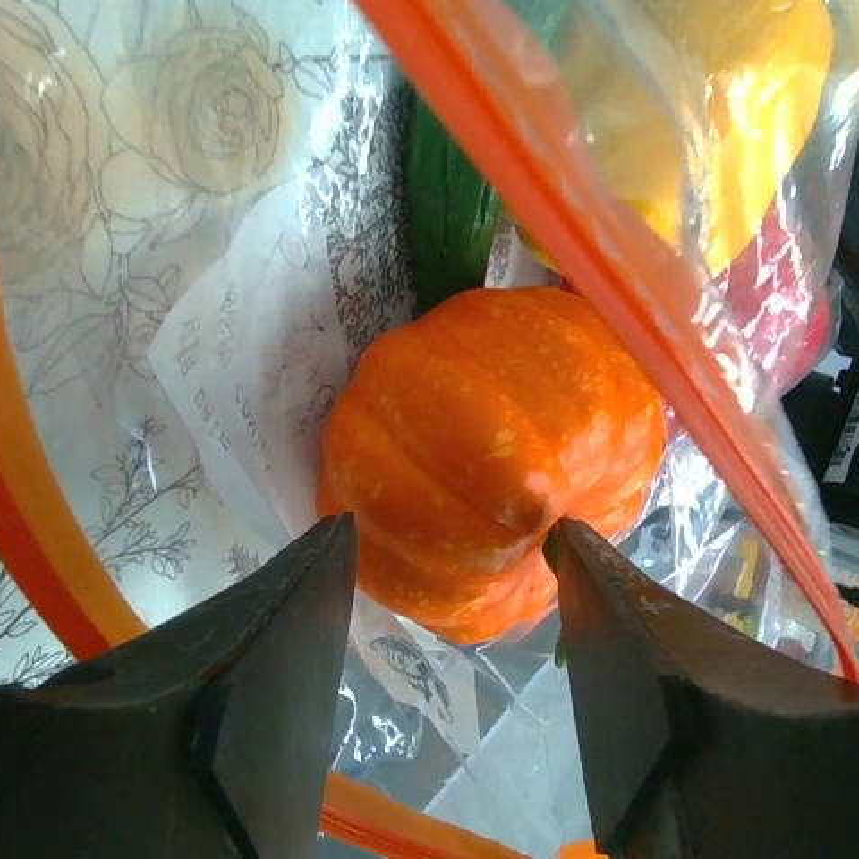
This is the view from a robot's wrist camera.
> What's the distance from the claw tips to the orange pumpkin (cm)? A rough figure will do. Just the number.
2
